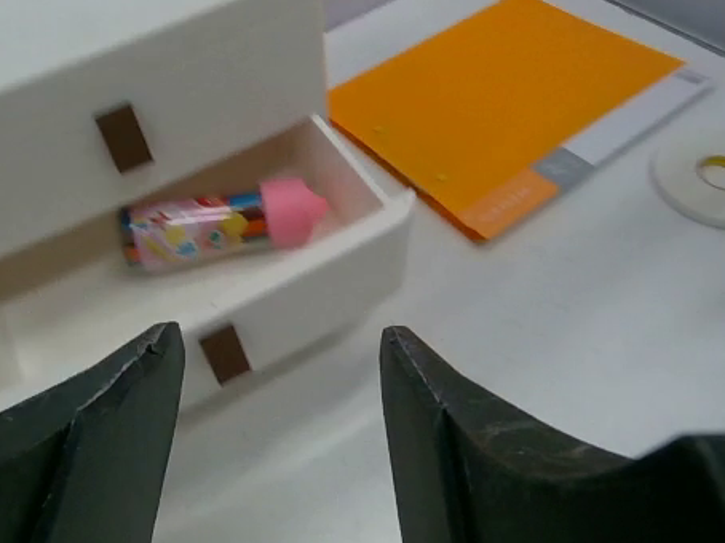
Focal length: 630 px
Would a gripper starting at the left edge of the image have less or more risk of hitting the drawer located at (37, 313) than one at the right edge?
More.
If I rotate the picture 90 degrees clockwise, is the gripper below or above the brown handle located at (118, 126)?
Below.
